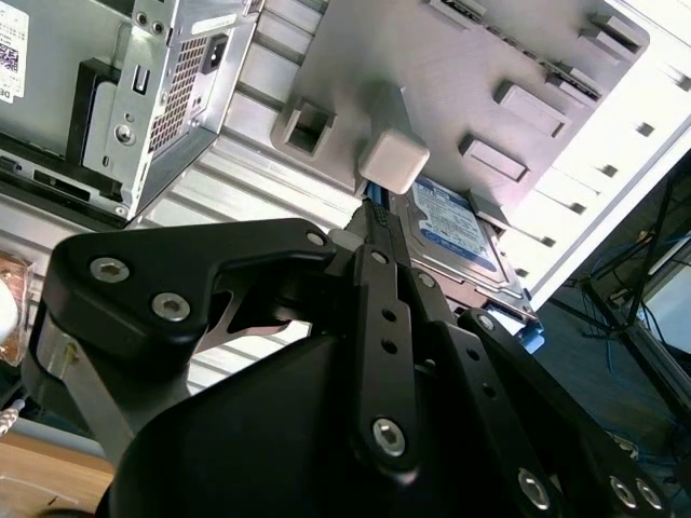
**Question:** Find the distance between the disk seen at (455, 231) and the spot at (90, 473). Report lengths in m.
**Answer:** 0.928 m

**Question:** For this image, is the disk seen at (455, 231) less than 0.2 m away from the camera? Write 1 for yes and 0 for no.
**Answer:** 0

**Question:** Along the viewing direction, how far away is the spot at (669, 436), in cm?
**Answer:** 173.8 cm

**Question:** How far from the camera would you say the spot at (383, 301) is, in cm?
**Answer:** 10.2 cm

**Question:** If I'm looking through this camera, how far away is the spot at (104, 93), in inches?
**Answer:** 7.1 in

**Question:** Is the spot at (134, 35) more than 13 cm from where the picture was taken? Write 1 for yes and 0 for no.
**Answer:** 1

